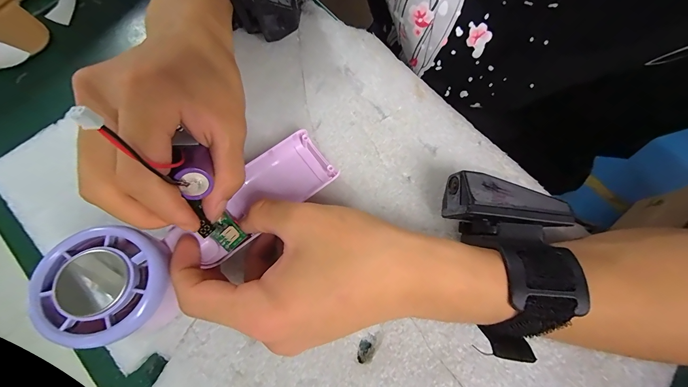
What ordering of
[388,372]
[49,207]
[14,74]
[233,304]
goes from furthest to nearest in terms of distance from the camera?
[14,74], [49,207], [388,372], [233,304]

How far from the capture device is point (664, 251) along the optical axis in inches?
5.93

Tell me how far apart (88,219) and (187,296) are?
0.422 feet

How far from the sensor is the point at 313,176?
0.206 meters

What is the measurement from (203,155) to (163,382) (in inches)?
5.46

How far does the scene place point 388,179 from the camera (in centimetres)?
20.9

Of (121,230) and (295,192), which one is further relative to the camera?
(295,192)

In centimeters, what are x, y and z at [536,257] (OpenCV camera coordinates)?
(9.1, 3.0, 13.8)

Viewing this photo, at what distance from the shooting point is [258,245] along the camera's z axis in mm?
187

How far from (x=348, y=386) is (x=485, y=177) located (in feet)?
0.492

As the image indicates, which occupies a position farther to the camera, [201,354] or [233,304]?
[201,354]

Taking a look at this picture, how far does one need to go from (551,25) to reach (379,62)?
0.112 metres

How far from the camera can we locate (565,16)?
0.563ft

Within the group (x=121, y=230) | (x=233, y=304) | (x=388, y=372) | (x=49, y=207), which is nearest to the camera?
(x=233, y=304)

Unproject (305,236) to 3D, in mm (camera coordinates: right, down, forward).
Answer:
(-18, 21, 141)

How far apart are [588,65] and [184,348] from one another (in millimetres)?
300

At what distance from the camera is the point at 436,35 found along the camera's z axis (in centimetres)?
22.0

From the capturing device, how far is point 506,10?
0.191 meters

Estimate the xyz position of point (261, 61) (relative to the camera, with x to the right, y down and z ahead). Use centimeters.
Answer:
(-6.6, -10.5, 23.4)

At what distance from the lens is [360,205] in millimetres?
206

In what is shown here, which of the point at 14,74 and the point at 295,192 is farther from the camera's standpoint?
the point at 14,74

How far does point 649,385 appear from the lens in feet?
0.589

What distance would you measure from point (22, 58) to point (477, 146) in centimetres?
36.5
